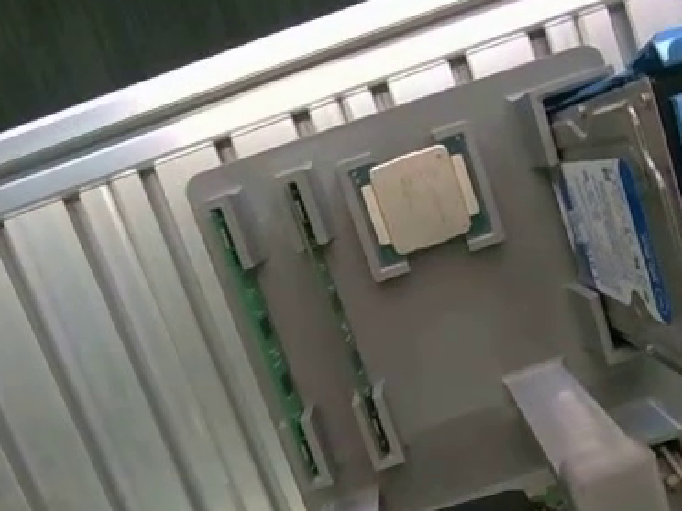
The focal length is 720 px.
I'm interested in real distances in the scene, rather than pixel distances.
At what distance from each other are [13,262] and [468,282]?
0.742 ft

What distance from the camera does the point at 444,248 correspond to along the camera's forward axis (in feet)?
1.138

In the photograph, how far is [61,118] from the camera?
363 mm

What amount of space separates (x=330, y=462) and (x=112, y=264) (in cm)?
14.5

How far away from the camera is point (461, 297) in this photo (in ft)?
1.145

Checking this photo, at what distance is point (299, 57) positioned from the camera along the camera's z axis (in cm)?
35.2

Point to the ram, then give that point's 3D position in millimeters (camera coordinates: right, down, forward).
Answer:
(253,325), at (-39, 32, 336)

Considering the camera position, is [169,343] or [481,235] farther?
[169,343]

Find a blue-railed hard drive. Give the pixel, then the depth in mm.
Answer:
(653, 250), 226 mm

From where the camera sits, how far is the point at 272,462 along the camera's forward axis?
0.374m

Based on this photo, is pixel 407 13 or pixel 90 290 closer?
pixel 407 13

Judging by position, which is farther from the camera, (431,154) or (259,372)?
(259,372)

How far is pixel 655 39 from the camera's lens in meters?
0.191

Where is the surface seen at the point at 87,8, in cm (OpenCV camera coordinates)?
(-39.3, -38.5, 118.7)

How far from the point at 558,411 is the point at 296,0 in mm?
1005

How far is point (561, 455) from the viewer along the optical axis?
0.243m

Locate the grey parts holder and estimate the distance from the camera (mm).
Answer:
(461, 396), 355 mm

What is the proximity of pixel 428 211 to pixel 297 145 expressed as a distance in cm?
7.0

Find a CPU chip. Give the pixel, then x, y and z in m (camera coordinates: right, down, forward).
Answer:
(418, 198), at (0.036, -0.026, 0.333)

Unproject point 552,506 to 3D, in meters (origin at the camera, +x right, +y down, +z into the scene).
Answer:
(0.099, 0.118, 0.325)

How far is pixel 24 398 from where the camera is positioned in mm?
379
